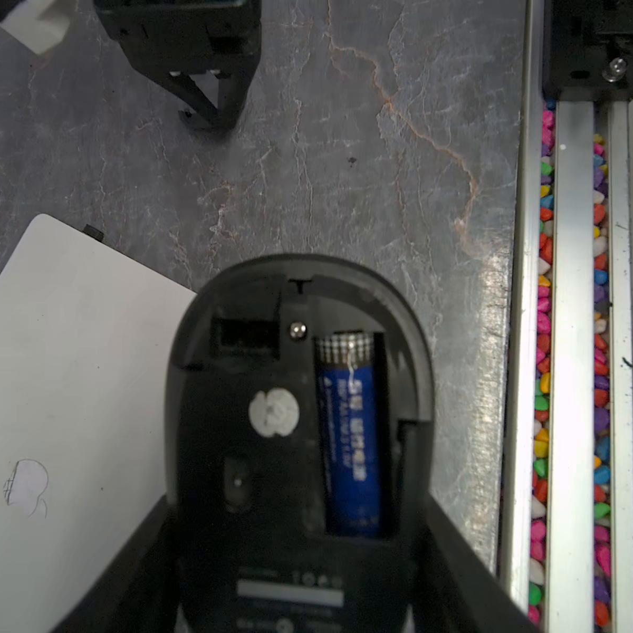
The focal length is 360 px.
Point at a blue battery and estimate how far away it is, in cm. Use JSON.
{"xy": [346, 385], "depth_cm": 6.9}
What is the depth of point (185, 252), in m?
0.258
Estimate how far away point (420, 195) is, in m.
0.235
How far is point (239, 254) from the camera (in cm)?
25.0
